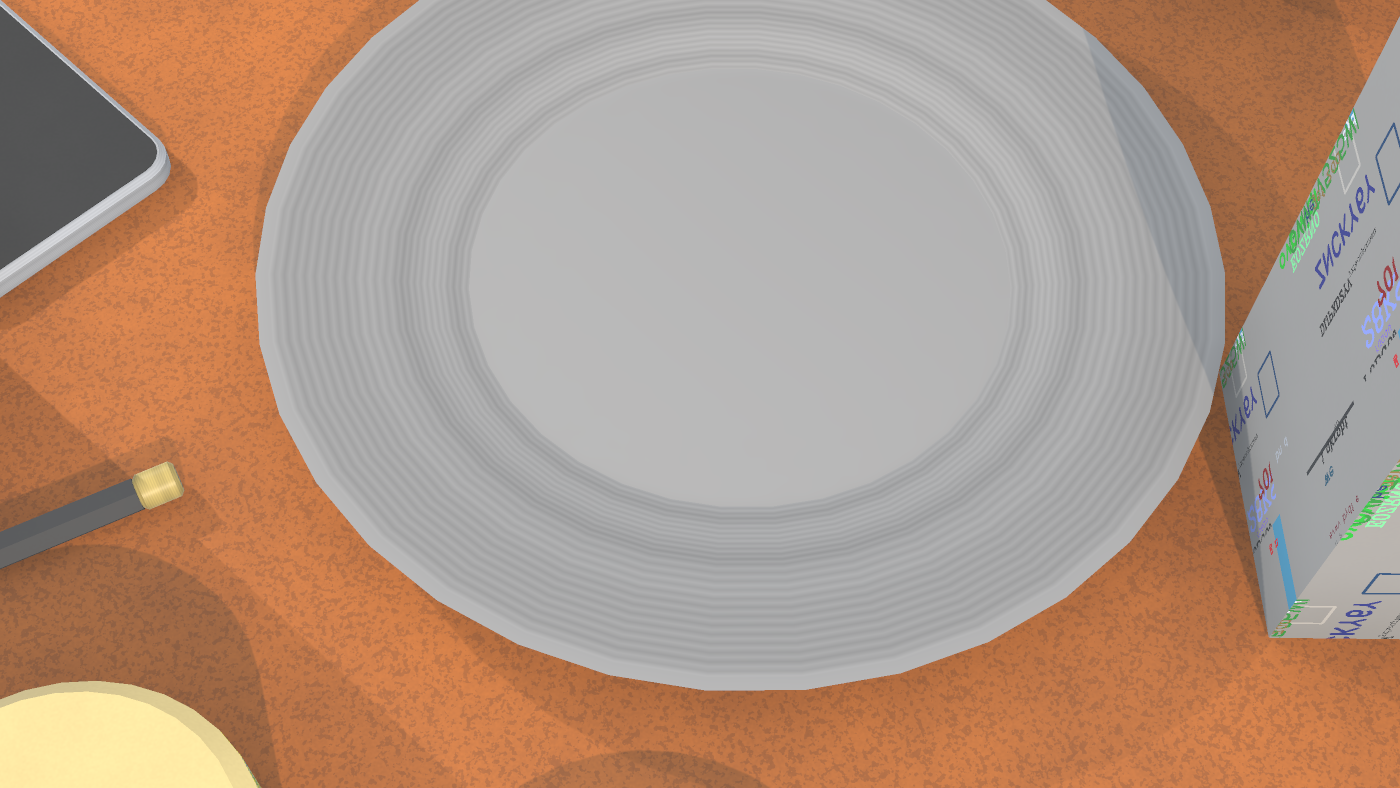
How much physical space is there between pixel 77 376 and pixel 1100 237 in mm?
267

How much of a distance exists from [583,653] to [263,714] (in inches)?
2.96

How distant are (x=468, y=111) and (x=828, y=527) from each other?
0.158 meters

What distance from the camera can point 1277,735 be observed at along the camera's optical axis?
381 millimetres

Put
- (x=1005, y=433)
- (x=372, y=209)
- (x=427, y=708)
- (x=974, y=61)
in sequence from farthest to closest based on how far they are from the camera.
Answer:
(x=974, y=61), (x=372, y=209), (x=1005, y=433), (x=427, y=708)

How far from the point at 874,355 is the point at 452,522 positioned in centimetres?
11.6

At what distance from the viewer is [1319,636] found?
393 mm

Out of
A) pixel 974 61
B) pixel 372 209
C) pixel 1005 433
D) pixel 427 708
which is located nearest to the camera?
pixel 427 708

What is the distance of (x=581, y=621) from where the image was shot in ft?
1.240

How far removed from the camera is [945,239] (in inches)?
17.73

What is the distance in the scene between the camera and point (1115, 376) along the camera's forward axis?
418mm

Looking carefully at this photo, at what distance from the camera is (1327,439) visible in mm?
359

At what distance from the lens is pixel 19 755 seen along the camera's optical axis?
1.112 feet

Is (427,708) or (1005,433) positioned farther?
(1005,433)

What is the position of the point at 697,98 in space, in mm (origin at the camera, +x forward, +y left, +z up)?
(476, 1, 84)

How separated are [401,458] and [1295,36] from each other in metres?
0.291

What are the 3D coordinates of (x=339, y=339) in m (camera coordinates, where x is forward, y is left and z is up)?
(0.420, 0.090, 0.014)

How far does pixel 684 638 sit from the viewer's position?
37.6 centimetres

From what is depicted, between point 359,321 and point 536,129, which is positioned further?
point 536,129

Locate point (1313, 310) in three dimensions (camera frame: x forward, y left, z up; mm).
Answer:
(368, -134, 18)

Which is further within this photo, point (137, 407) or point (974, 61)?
point (974, 61)

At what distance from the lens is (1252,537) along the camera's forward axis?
0.406m

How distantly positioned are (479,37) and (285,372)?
122 mm
